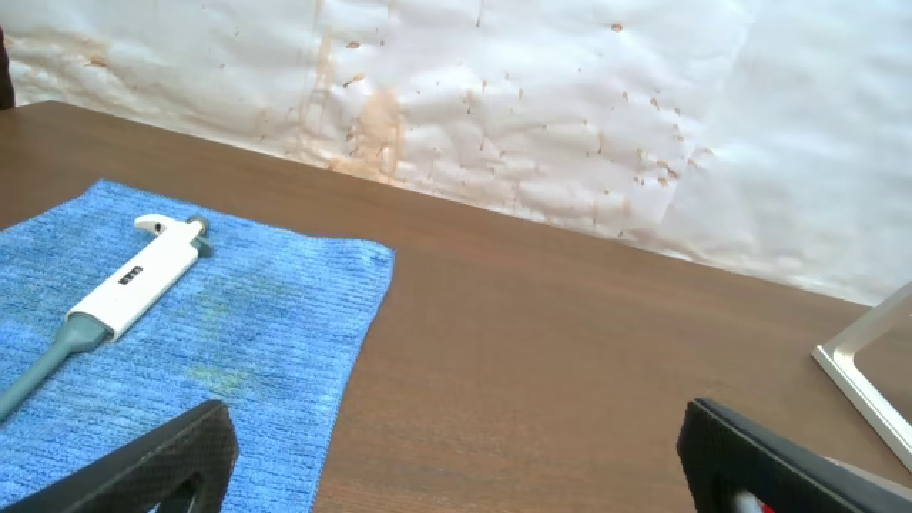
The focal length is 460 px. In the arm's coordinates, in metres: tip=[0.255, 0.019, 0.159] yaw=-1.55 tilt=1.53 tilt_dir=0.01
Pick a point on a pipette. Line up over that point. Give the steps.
Pipette: pixel (136, 278)
Going straight down, the gripper lands: below the picture
Error right in the picture ~ -0.202 m
Error up in the picture ~ 0.196 m
Picture right, in the arm's axes = (cos(yaw), sin(yaw)) = (cos(-1.55), sin(-1.55)) = (0.021, -1.000)
Picture up, in the arm's axes = (-sin(yaw), cos(yaw)) = (1.000, 0.021)
Move = error right * picture right + error up * picture up = -0.202 * (0.021, -1.000) + 0.196 * (1.000, 0.021) = (0.192, 0.206) m
Goal = tip + move = (0.255, 0.019) + (0.192, 0.206) = (0.447, 0.225) m
Length of the move = sqrt(0.192**2 + 0.206**2) = 0.282 m
Lined up before the move (within 0.02 m)? 0.282 >= 0.02, so no
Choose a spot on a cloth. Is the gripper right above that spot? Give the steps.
Cloth: pixel (271, 342)
Going straight down, the gripper lands: below the picture
Error right in the picture ~ -0.099 m
Error up in the picture ~ 0.185 m
Picture right, in the arm's axes = (cos(yaw), sin(yaw)) = (cos(-1.55), sin(-1.55)) = (0.021, -1.000)
Picture up, in the arm's axes = (-sin(yaw), cos(yaw)) = (1.000, 0.021)
Move = error right * picture right + error up * picture up = -0.099 * (0.021, -1.000) + 0.185 * (1.000, 0.021) = (0.183, 0.103) m
Goal = tip + move = (0.255, 0.019) + (0.183, 0.103) = (0.438, 0.122) m
Length of the move = sqrt(0.183**2 + 0.103**2) = 0.210 m
Lined up (within 0.02 m)? 0.210 >= 0.02, so no
